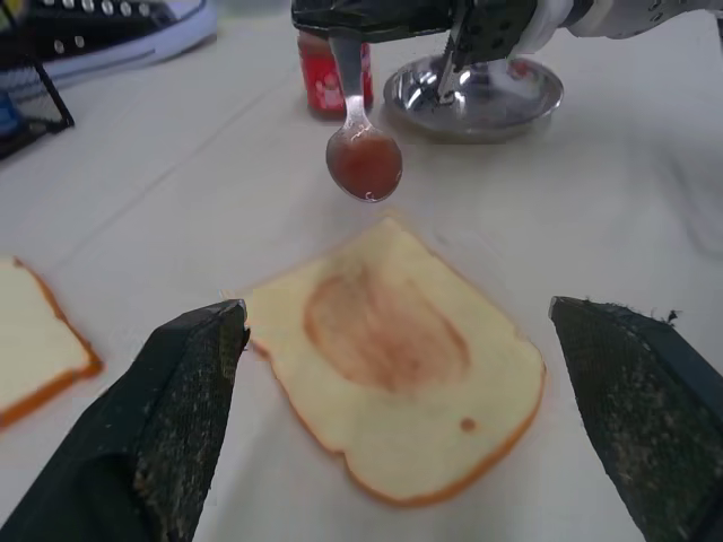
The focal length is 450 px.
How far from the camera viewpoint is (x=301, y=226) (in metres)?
0.29

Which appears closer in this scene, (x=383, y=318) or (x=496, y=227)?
(x=383, y=318)

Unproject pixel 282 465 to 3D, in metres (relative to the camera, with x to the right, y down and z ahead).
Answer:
(-0.033, 0.081, 0.188)

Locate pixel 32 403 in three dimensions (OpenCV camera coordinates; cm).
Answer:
(-16.1, 6.3, 21.4)

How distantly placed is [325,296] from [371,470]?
0.307 ft

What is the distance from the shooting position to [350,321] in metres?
0.23

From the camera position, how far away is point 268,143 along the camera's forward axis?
372mm

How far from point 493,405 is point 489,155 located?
20.9 cm

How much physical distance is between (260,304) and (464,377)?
112 millimetres

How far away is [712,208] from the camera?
0.899 ft

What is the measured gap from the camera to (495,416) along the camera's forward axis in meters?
0.19

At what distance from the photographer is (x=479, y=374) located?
197mm

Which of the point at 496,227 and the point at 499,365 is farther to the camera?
the point at 496,227

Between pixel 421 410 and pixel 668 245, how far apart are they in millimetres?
185

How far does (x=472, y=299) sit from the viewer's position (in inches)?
8.89

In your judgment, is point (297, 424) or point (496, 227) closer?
point (297, 424)

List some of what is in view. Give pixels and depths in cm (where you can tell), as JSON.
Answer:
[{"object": "spoon", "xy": [363, 153]}, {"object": "bread slice", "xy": [395, 372], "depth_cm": 20.3}, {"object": "shoe", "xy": [90, 34], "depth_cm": 47.8}, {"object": "jam jar", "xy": [321, 78], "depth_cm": 35.7}]

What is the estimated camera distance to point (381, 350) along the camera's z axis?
0.694 feet
